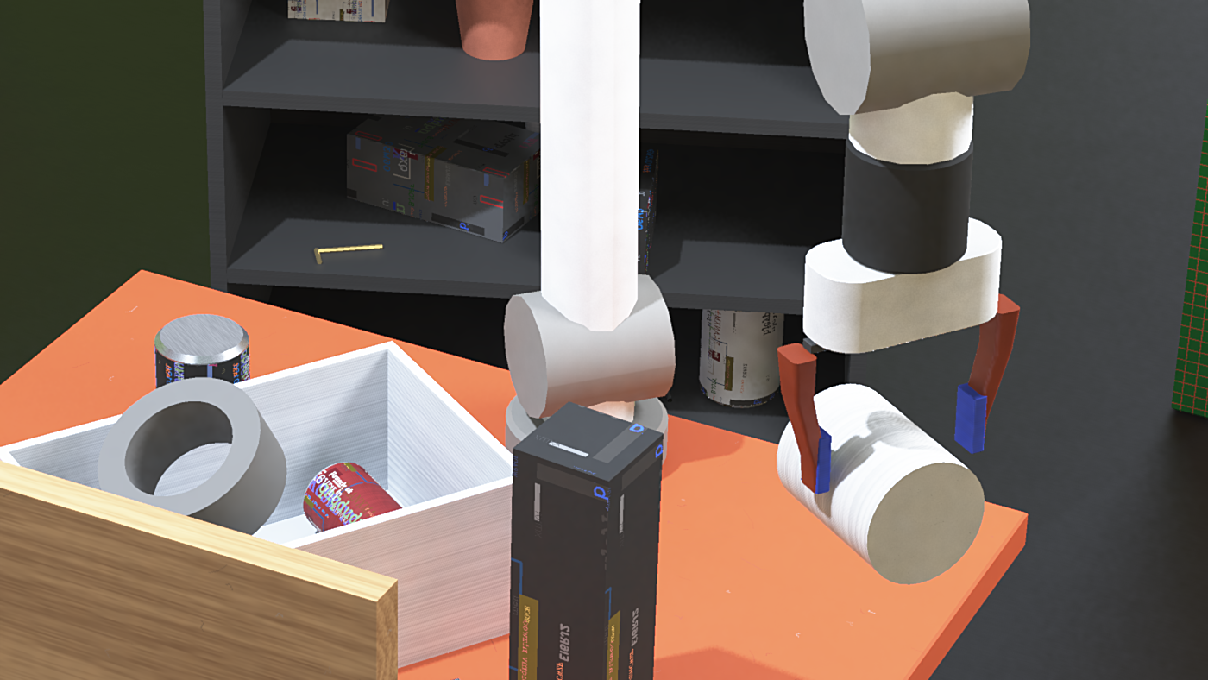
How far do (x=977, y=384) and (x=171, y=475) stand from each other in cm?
63.6

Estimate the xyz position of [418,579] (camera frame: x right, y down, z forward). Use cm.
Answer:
(-12.2, 15.8, 256.4)

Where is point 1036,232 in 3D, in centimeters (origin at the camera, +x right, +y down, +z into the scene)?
(49.2, -12.2, 443.2)

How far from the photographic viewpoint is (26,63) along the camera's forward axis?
473.1cm

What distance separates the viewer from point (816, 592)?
2682 millimetres

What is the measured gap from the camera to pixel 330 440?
272.5 centimetres

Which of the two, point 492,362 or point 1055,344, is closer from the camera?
point 492,362

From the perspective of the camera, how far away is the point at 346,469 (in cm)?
269.6

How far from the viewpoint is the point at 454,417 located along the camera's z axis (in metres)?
2.65

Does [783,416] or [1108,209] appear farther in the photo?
[1108,209]

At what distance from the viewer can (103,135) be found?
4575mm

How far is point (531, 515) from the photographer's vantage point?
8.014 ft

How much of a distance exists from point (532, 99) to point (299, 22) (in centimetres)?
25.9

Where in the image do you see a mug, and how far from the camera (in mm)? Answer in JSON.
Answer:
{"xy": [887, 487], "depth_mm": 2235}

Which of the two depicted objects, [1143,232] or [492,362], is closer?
[492,362]

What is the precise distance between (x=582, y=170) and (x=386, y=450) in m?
0.25

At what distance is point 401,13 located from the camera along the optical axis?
3598mm

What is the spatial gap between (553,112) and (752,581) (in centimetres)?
35.1
